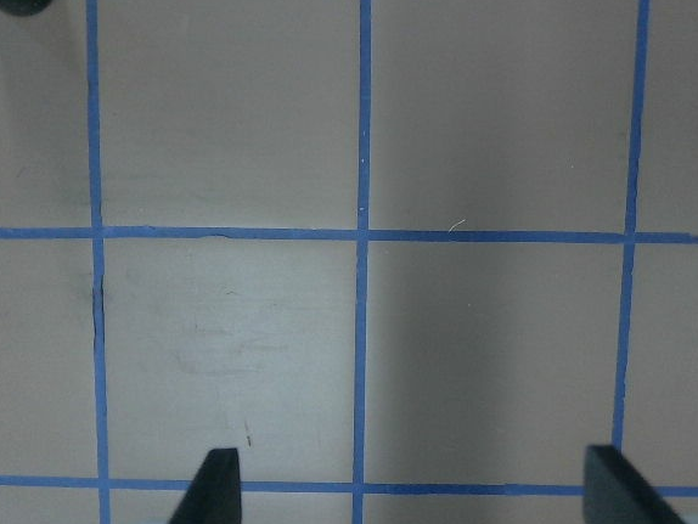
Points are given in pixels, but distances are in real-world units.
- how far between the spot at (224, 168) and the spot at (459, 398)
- 301 millimeters
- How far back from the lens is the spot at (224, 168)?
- 509 millimeters
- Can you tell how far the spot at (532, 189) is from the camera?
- 500 millimeters
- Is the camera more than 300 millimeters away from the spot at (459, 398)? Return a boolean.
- true
